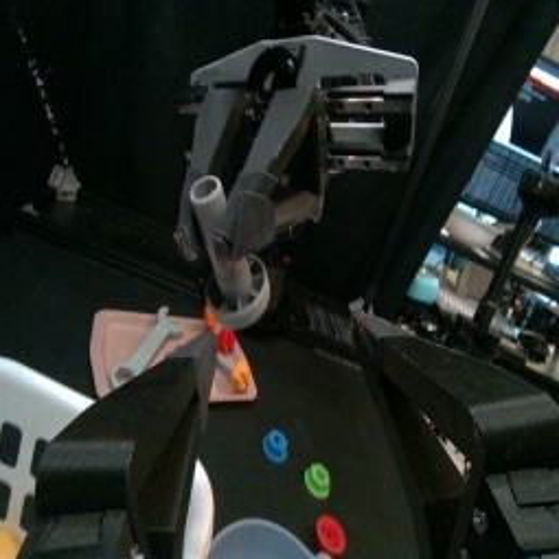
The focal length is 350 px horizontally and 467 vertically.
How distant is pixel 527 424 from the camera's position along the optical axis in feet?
0.236

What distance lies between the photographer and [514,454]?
71mm

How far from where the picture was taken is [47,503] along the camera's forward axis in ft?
0.223

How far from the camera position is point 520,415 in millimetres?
73

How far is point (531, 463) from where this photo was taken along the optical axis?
0.235 ft

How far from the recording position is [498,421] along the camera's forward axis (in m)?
0.072

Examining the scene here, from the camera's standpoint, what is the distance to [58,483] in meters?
0.068

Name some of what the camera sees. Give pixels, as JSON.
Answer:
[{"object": "flat pink tray", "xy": [134, 338]}, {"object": "nail", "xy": [213, 220]}]
